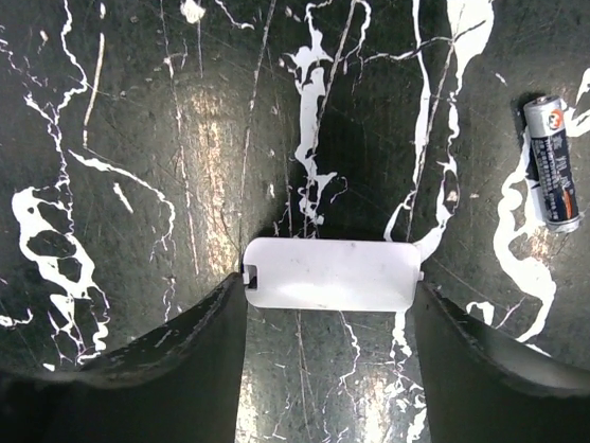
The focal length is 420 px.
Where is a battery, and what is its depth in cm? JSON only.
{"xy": [544, 117], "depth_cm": 11.9}
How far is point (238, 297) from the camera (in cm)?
12.8
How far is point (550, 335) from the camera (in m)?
0.158
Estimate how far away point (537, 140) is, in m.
0.123
